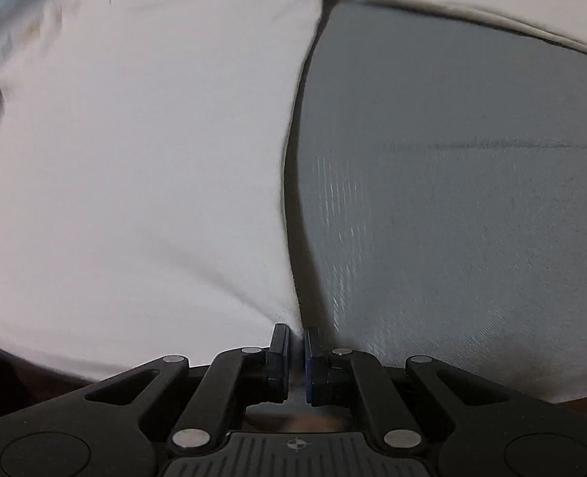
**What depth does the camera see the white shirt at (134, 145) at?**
About 11.8 inches.

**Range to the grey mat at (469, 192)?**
Estimated at 8.9 inches.

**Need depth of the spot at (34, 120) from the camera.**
Somewhere near 14.3 inches.

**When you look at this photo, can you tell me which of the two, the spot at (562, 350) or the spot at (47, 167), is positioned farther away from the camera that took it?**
Looks like the spot at (47, 167).

